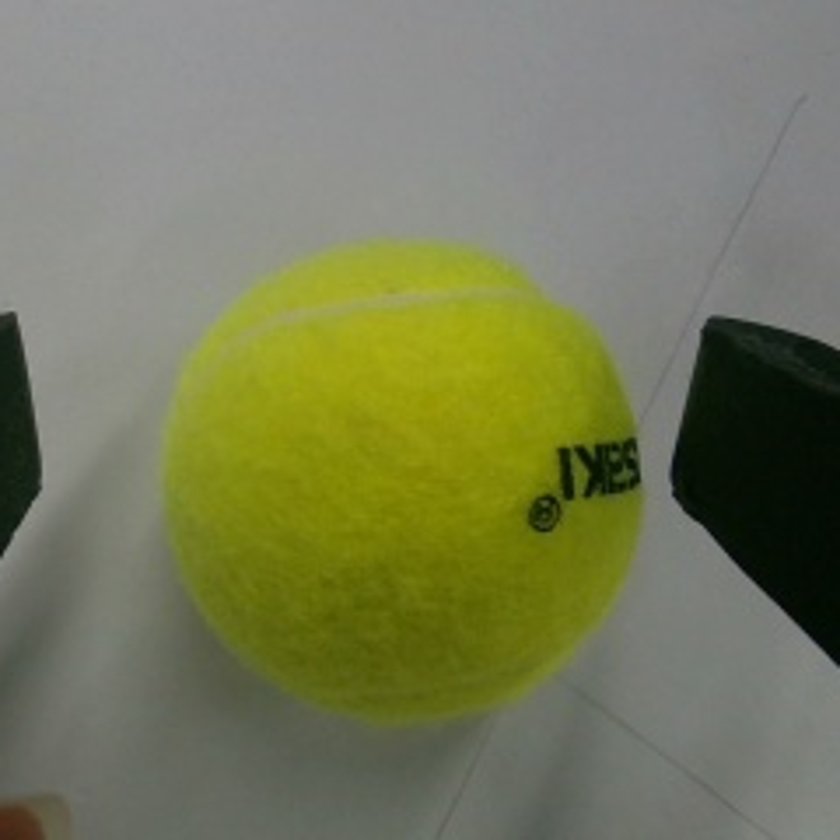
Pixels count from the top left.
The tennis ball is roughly 5.7 centimeters across.
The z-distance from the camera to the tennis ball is 7.9 centimeters.
